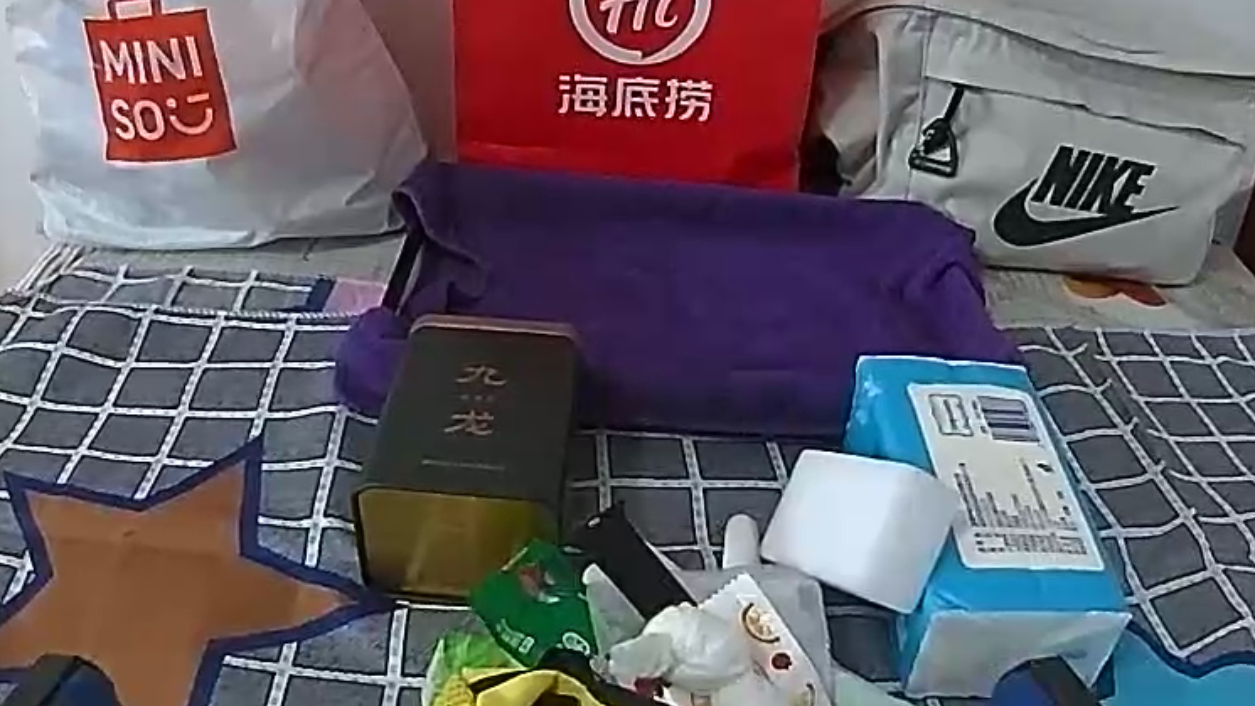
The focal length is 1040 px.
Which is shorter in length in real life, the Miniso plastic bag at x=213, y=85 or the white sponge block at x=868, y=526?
The white sponge block
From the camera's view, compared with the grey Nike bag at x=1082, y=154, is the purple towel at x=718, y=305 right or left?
Left
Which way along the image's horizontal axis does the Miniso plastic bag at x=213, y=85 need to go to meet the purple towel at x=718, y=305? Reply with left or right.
Right
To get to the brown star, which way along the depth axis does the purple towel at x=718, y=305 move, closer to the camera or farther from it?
Closer
